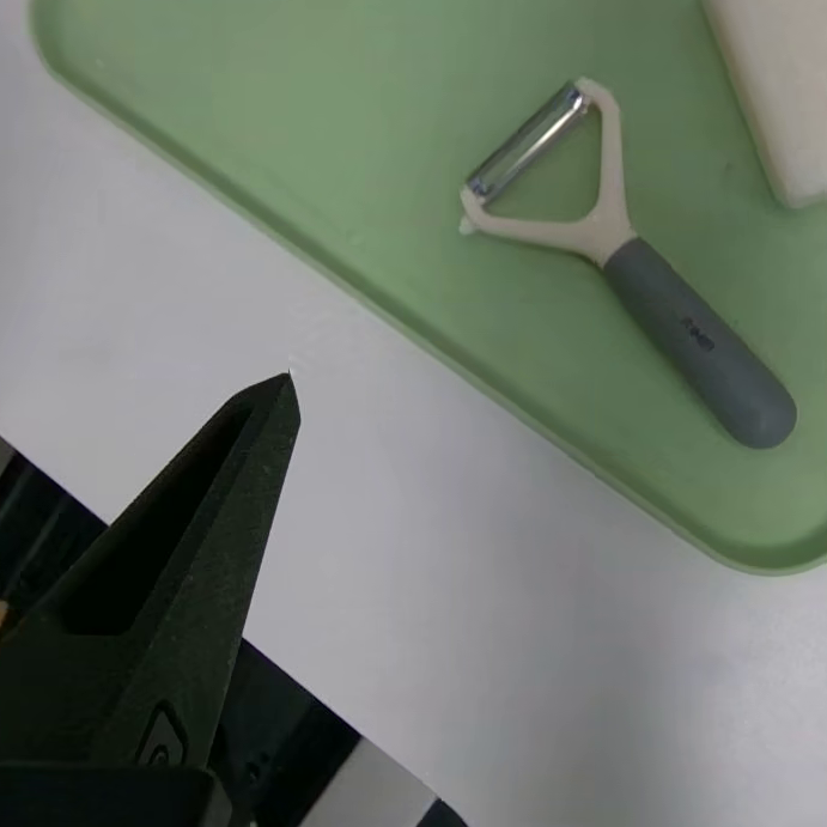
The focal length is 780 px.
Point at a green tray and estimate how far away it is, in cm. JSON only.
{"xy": [329, 102], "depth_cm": 30.1}
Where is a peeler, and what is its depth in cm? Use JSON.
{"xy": [739, 389], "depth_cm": 25.8}
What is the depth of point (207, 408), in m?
0.317
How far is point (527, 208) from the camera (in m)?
0.289
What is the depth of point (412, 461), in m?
0.302
